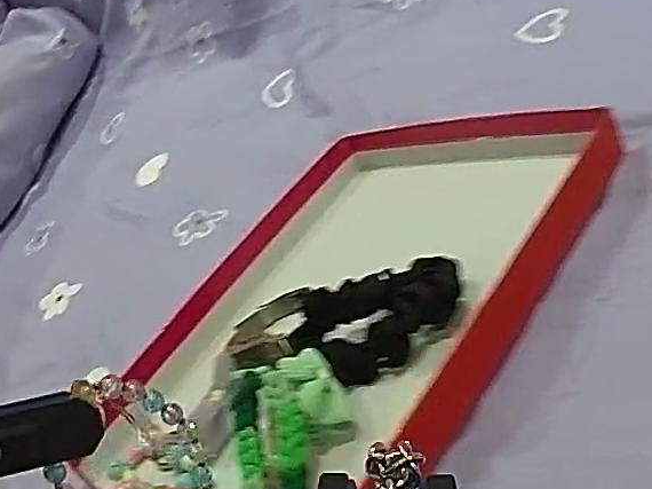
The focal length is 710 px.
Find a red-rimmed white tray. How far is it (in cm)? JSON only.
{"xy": [500, 195], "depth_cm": 38.3}
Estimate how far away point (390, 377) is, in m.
0.318
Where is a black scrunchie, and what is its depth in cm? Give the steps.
Pixel: (418, 298)
Edges: (295, 351), (459, 302)
Size in the image = √((459 - 295)² + (351 - 302)²) = 171 px
Physical size ≈ 8.2 cm
Distance from the camera = focal length × physical size / size in the image = 710 × 8.2 / 171 = 34.0 cm
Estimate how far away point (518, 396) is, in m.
0.276
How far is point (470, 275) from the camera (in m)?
0.347
